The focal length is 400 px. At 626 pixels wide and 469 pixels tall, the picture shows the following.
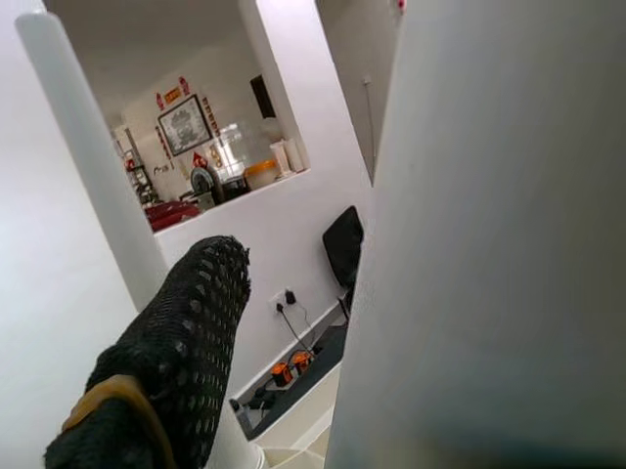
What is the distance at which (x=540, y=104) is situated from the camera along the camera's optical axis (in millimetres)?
79

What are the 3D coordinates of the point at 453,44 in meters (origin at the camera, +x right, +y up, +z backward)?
(0.030, 0.039, -0.086)

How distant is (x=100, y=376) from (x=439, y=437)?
0.184 feet

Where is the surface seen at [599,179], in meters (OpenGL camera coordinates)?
(0.053, 0.008, -0.074)

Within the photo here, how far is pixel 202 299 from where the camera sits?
74 mm

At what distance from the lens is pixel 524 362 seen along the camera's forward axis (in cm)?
5.8

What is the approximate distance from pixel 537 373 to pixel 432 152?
4.7cm

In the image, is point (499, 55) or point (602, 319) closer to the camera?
point (602, 319)

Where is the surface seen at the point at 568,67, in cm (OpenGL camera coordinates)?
(4.9, 3.0, -7.7)

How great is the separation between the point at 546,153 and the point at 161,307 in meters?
0.079

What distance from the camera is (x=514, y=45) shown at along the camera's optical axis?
0.265 feet

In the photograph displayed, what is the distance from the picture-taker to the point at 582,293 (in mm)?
53

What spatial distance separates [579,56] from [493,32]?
17 millimetres

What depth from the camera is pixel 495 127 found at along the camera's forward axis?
0.081 metres

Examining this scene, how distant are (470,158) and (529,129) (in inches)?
0.48

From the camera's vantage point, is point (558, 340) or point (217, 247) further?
point (217, 247)

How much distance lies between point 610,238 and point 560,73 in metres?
0.038

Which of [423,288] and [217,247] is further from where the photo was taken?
[217,247]

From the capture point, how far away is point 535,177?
3.08 inches

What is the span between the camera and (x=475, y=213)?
63mm

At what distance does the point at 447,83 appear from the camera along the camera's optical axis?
86 mm
